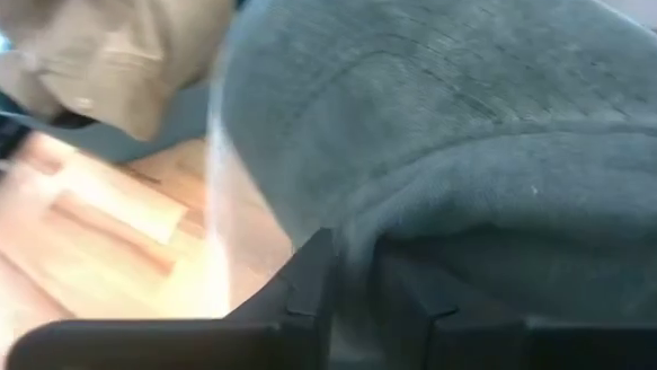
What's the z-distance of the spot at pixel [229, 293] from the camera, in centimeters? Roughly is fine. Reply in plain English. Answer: The depth is 31 centimeters.
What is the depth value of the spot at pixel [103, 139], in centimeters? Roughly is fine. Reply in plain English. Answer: The spot at pixel [103, 139] sits about 36 centimeters away.
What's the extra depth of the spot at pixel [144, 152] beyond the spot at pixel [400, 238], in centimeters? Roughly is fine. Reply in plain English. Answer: Roughly 31 centimeters farther from the camera.
